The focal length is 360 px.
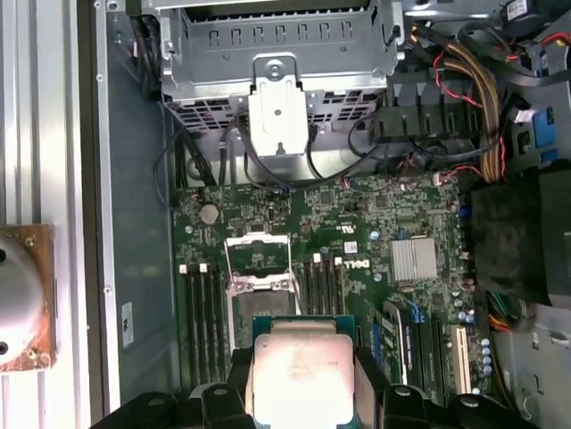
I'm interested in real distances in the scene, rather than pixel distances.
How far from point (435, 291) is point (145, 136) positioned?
0.325 meters

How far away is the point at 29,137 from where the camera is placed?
40.5 cm

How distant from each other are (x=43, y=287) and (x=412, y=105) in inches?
16.37

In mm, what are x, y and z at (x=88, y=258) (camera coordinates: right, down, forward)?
(-123, 26, 222)

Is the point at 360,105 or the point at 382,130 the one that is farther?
the point at 360,105

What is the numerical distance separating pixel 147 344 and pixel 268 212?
16.5cm

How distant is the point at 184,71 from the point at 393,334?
276mm

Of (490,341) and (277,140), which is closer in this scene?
(277,140)

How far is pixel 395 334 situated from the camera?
0.302 metres

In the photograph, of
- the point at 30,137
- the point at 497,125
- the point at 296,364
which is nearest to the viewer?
the point at 296,364

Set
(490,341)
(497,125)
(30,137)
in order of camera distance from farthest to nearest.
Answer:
1. (30,137)
2. (490,341)
3. (497,125)

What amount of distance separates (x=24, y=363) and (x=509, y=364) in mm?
505

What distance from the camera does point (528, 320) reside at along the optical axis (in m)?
0.306

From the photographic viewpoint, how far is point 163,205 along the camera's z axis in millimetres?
357

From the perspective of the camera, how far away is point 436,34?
27.5 centimetres

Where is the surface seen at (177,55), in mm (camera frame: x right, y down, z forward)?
(-77, -118, 255)

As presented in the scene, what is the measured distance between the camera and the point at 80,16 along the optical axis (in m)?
0.234

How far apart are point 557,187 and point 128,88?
32.5 centimetres

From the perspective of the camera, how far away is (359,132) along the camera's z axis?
0.395 meters

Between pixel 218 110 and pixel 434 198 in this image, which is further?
pixel 434 198

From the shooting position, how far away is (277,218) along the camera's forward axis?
37.3 cm

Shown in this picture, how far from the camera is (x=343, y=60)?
299 millimetres

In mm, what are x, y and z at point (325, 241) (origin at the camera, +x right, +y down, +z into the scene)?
(44, 25, 372)
